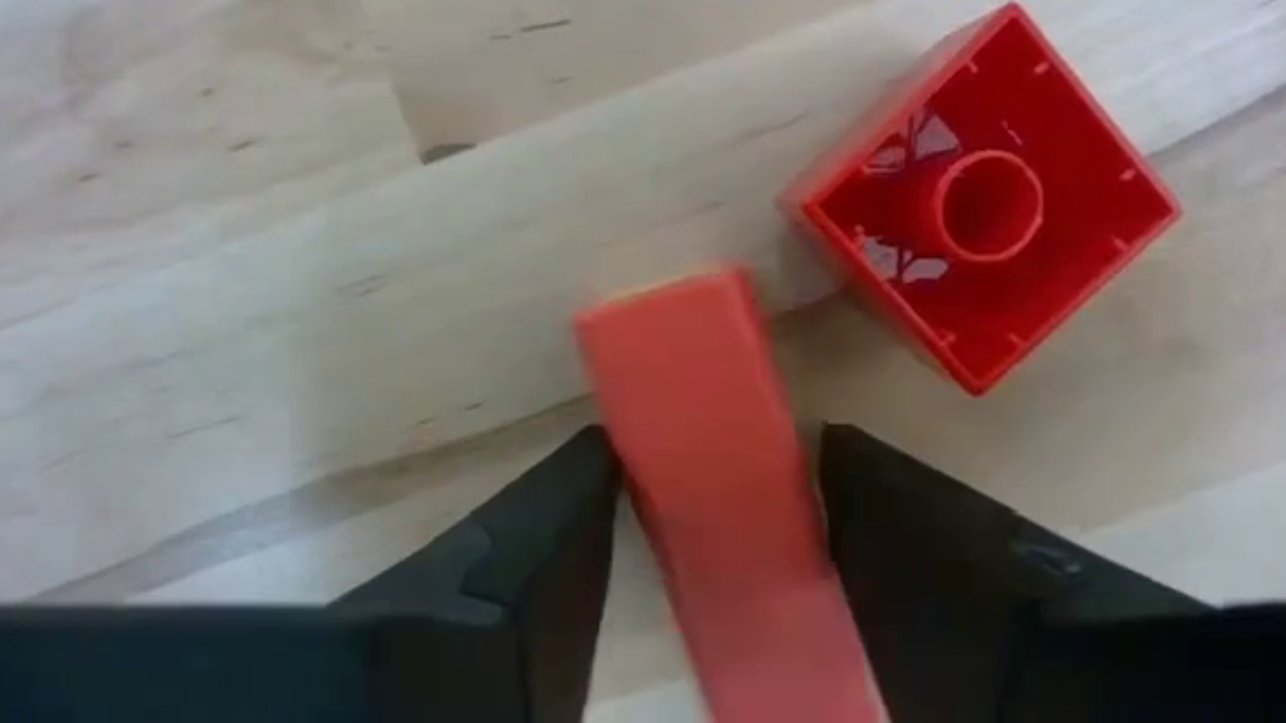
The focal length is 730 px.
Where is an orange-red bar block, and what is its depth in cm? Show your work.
Position in the image: (672, 342)
Endpoints: (652, 542), (812, 489)
Span in pixels = sqrt((812 - 652)**2 + (542 - 489)**2) = 169 px
Real span ~ 2.1 cm
Distance from the camera = focal length * real span / span in pixels = 730 * 2.1 / 169 = 9.1 cm
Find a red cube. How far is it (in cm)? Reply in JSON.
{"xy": [986, 203], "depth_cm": 7.7}
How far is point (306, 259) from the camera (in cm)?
9.4
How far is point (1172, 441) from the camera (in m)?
0.10
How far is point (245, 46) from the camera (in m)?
0.09
